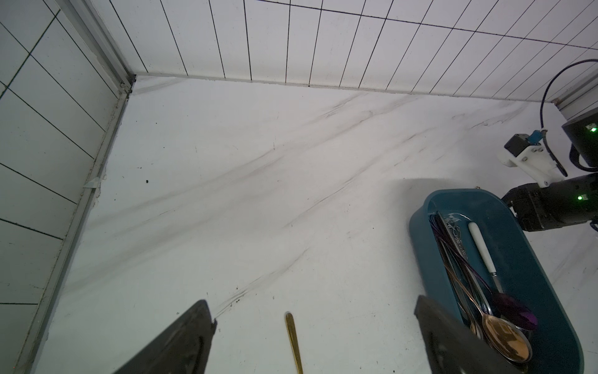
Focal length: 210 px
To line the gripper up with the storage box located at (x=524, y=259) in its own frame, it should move 0.317 meters right and 0.139 meters down.
